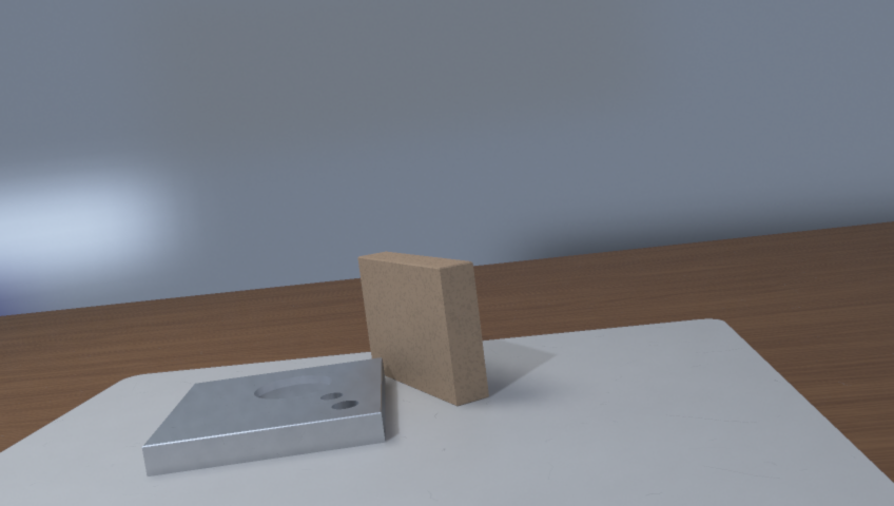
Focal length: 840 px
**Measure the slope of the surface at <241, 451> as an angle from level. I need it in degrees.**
90°

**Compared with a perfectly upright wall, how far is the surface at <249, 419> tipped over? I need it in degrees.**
90°

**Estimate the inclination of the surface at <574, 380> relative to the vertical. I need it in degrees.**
90°

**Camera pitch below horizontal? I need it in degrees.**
7°

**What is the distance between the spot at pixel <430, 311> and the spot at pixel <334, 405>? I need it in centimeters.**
8 centimetres

